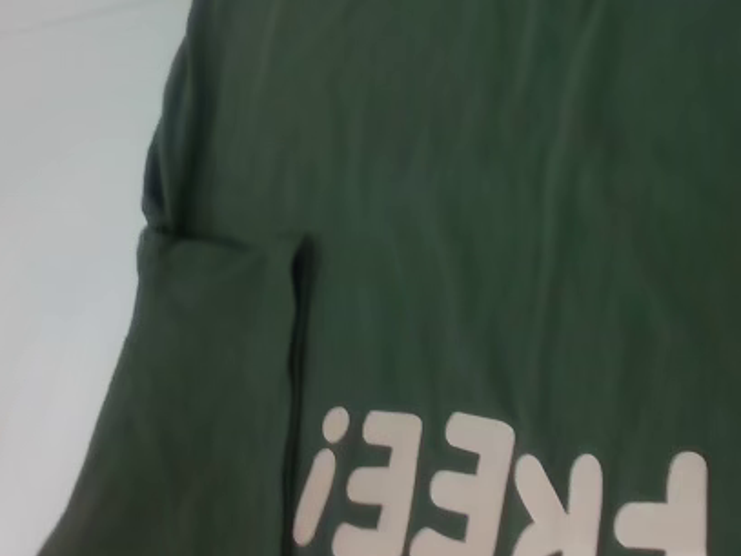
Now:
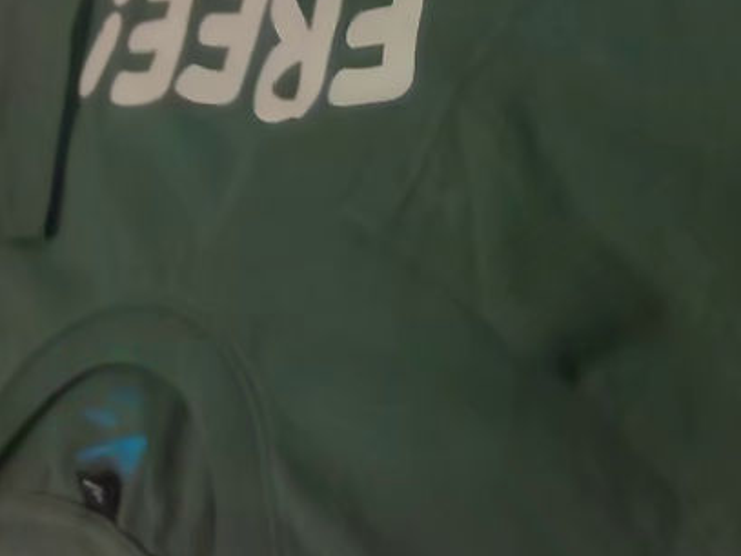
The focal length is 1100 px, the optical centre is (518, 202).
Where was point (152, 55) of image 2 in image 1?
[377, 510]
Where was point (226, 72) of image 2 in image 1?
[469, 545]
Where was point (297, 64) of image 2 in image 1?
[557, 554]
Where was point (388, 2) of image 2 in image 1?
[661, 499]
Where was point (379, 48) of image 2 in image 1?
[659, 554]
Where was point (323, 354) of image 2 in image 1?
out of view
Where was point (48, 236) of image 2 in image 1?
out of view
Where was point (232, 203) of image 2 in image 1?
out of view
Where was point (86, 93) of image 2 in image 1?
[303, 542]
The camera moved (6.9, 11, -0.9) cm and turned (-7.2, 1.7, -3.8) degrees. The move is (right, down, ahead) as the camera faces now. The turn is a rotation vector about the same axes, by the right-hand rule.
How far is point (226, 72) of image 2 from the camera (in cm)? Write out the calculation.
Same point in image 1: (469, 545)
Lens distortion: small
Without the rotation = (469, 545) rotated by (7.2, -1.7, 3.8) degrees = (421, 394)
Shift in y = 394 - 72 = 322 px
Pixels from centre = 394 - 202 = 192 px
Depth = (focal length · move down - pixels from centre · move ahead) / shift = (1100 · 11 - 192 · (-0.9)) / 322 = (12100 - (-172.8)) / 322 = 12272.8 / 322 = 38.1 cm
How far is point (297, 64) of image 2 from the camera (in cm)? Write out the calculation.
Same point in image 1: (557, 554)
Lens distortion: small
Without the rotation = (557, 554) rotated by (7.2, -1.7, 3.8) degrees = (505, 407)
Shift in y = 407 - 64 = 343 px
Pixels from centre = 407 - 202 = 205 px
Depth = (focal length · move down - pixels from centre · move ahead) / shift = (1100 · 11 - 205 · (-0.9)) / 343 = (12100 - (-184.5)) / 343 = 12284.5 / 343 = 35.8 cm
